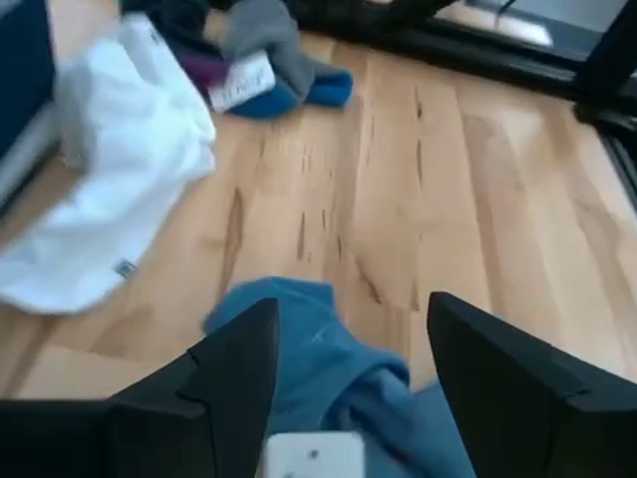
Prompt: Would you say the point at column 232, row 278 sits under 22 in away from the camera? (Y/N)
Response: Y.

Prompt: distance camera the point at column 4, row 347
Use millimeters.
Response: 184

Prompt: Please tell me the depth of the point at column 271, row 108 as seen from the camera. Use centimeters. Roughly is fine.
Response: 32

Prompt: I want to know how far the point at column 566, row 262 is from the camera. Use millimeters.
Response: 293

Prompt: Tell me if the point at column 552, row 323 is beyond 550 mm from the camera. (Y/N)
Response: N.

